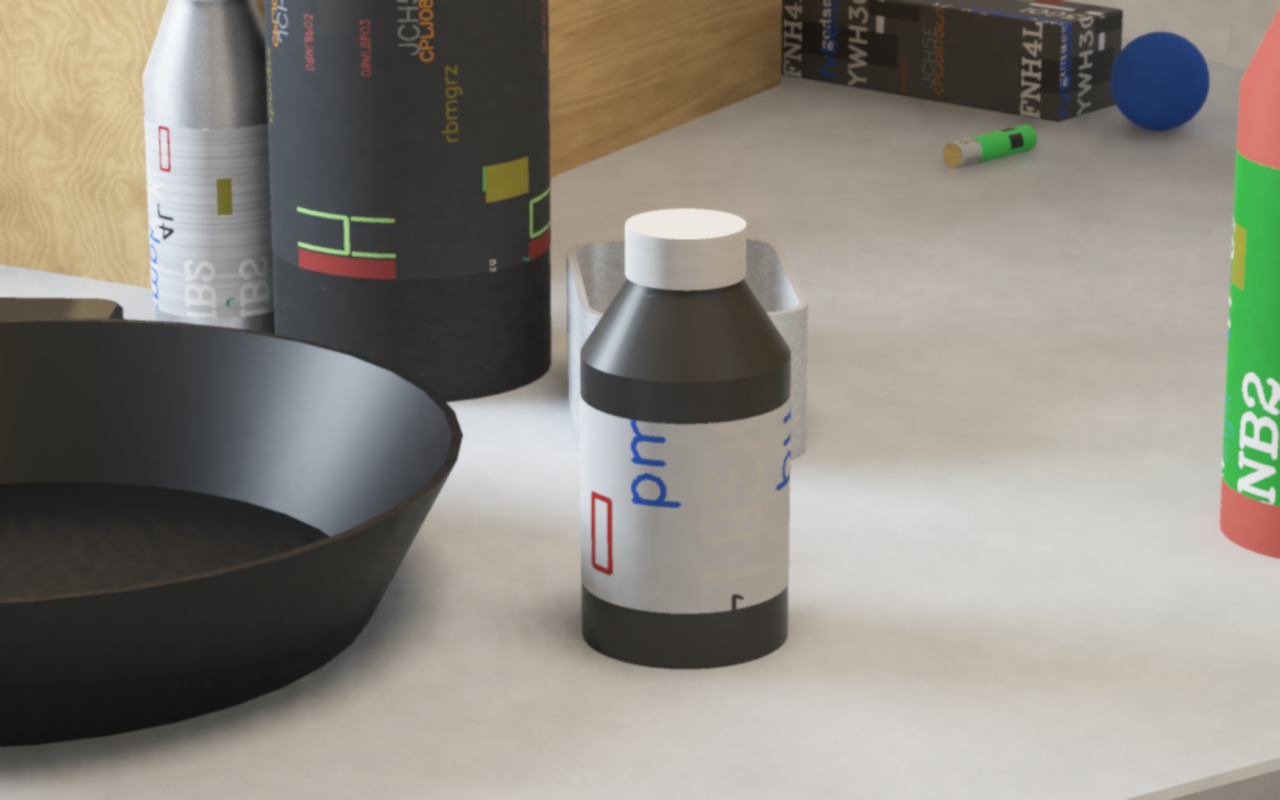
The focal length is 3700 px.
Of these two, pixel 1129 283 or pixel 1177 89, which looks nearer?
pixel 1129 283

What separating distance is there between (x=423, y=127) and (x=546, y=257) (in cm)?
7.0

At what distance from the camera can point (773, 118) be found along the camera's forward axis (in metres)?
1.521

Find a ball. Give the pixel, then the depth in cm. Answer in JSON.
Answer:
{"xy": [1159, 81], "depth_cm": 147.5}

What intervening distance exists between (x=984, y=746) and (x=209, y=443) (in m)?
0.276

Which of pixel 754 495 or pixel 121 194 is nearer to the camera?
pixel 754 495

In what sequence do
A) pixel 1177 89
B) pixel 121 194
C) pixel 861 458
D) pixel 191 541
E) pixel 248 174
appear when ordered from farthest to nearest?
pixel 1177 89
pixel 121 194
pixel 248 174
pixel 861 458
pixel 191 541

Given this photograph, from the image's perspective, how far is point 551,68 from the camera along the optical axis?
141.2 cm

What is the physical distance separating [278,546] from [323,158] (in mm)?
167

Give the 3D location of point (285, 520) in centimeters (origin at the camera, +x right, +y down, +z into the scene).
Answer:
(-9.8, 3.3, 102.5)

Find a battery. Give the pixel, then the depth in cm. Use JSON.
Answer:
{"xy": [989, 146], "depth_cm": 144.1}

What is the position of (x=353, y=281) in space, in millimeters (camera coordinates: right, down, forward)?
(-88, -36, 1134)

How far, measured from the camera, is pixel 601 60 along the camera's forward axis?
1445 mm

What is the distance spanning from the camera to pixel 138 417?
3.477ft

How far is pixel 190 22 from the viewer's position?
1.161 metres

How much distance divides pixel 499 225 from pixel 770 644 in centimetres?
24.3

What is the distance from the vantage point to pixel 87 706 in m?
0.877

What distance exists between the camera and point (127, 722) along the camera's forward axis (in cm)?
88.6

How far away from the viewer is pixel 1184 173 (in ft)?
4.686
